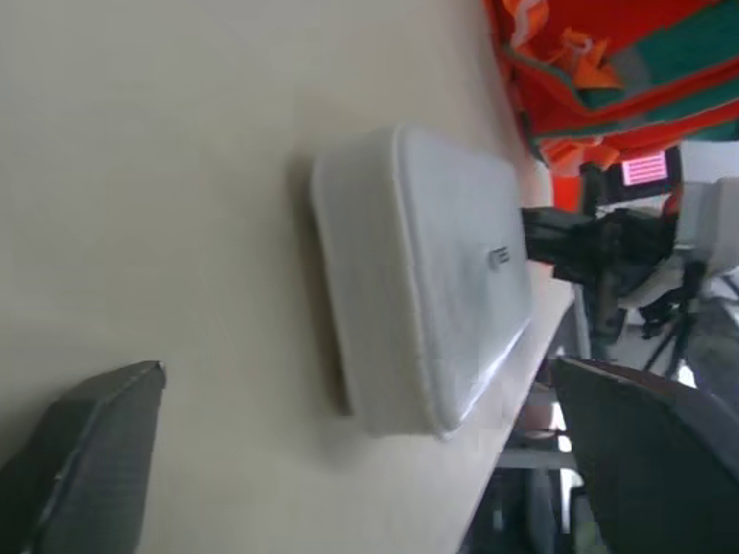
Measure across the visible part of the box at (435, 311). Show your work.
Real size ≈ 7.7 cm
Edges: (402, 127), (457, 428)
Apparent size = sqrt((457 - 402)^2 + (428 - 127)^2) = 306 px
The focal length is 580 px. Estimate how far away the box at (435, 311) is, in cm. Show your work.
Distance = focal length * real size / apparent size = 580 * 7.7 / 306 = 14.6 cm
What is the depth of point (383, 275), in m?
0.141
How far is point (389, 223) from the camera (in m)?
0.136
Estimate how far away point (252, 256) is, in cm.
13.1
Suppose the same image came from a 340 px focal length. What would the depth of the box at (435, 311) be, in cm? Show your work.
Distance = focal length * real size / apparent size = 340 * 7.7 / 306 = 8.6 cm
